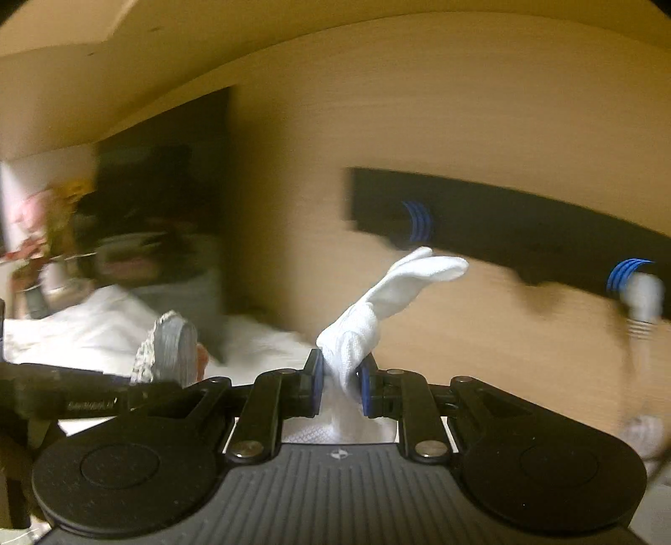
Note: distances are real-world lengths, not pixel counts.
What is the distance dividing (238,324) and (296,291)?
112 mm

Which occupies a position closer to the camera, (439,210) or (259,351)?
(439,210)

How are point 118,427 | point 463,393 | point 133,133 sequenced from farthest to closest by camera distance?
point 133,133 > point 463,393 > point 118,427

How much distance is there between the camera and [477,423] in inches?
2.55

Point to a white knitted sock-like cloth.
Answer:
(398,285)

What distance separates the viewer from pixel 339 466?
0.175ft

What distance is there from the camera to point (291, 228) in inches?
18.10

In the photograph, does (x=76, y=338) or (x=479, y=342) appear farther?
(x=76, y=338)

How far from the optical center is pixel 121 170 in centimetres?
55.4

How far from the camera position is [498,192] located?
27.2 cm

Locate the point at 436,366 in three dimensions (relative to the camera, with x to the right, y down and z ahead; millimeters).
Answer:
(124, 101, 382)

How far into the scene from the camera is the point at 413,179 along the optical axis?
1.063 ft

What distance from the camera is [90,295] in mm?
754

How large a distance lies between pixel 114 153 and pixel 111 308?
1.267 feet

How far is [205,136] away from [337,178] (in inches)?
8.64

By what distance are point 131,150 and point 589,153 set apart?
0.769 meters

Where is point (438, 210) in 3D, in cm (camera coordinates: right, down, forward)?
(10.5, -8.3, 31.6)

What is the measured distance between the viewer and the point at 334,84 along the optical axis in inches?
13.72
